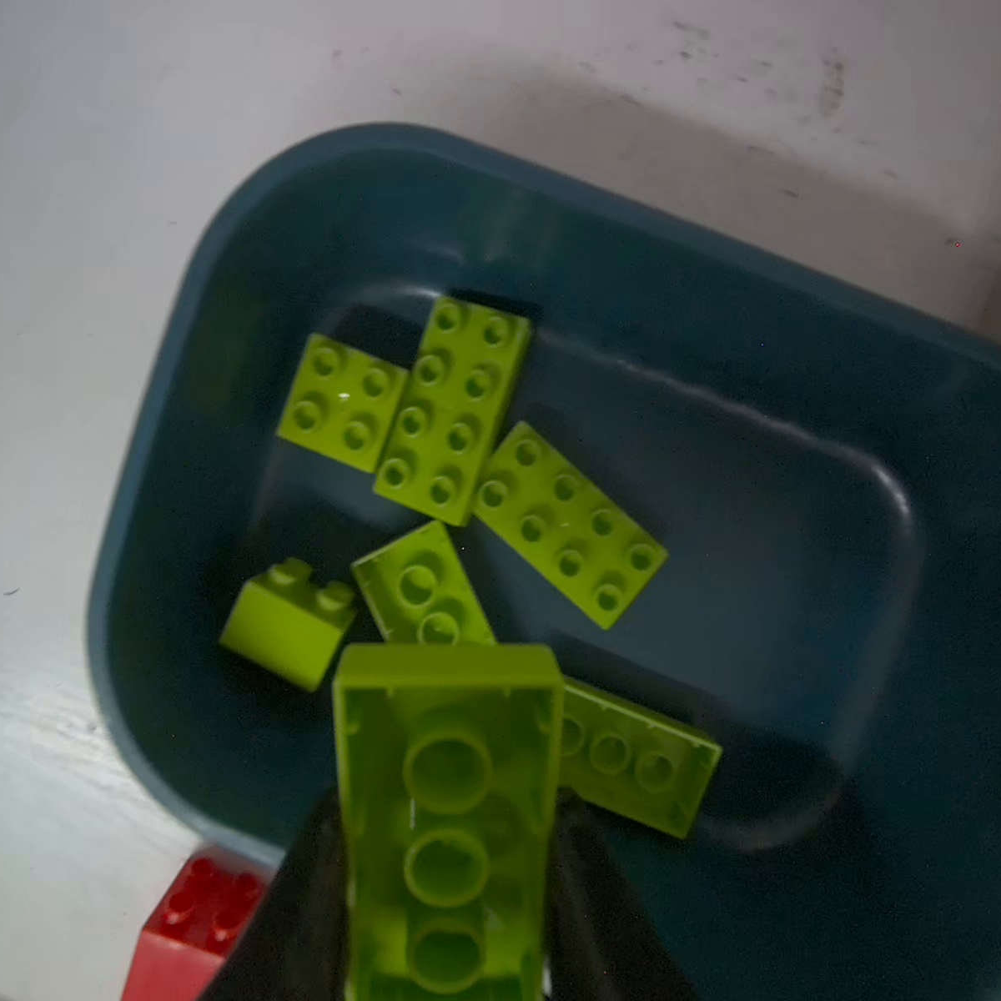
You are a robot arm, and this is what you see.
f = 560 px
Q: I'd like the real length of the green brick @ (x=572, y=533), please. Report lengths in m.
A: Roughly 0.06 meters at its longest.
